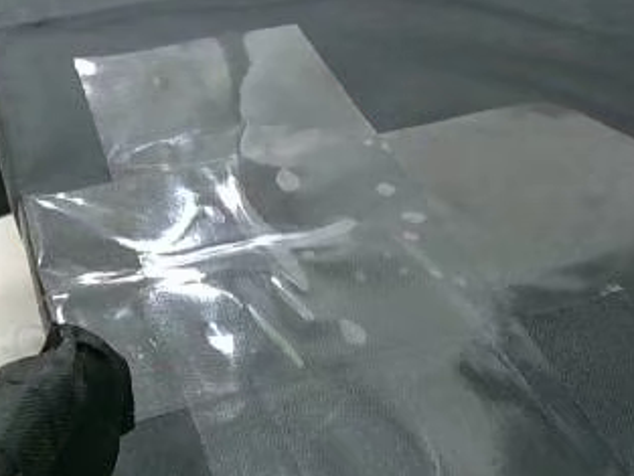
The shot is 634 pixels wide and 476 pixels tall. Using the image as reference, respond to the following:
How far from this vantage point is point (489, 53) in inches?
8.68

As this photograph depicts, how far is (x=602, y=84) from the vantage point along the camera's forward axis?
0.691 feet

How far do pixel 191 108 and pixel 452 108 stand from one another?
6.4 cm

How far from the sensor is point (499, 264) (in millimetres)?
157

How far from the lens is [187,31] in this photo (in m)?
0.228

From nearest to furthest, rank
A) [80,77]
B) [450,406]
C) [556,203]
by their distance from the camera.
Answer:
[450,406], [556,203], [80,77]

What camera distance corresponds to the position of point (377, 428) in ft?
0.419

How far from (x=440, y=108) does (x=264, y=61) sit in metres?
0.049

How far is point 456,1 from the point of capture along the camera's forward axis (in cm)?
24.2

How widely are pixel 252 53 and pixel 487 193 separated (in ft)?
0.262

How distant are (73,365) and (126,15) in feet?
0.543

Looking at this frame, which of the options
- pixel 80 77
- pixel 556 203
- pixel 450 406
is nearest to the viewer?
pixel 450 406

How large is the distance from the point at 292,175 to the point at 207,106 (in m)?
0.035

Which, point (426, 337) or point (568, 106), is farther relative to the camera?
point (568, 106)

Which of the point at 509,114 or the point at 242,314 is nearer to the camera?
the point at 242,314

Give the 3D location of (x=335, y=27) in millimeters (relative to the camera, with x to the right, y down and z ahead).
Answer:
(5, -58, 230)

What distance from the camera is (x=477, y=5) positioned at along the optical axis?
24.0cm

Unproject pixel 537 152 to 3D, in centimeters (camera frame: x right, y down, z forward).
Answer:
(5.0, -1.9, 18.7)

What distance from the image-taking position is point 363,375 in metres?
0.136

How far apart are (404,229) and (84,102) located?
0.089 m

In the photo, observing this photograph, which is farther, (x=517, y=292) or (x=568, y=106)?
(x=568, y=106)

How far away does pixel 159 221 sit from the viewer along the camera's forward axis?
16.7 centimetres

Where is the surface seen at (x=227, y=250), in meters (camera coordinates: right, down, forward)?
(-0.018, 0.003, 0.160)
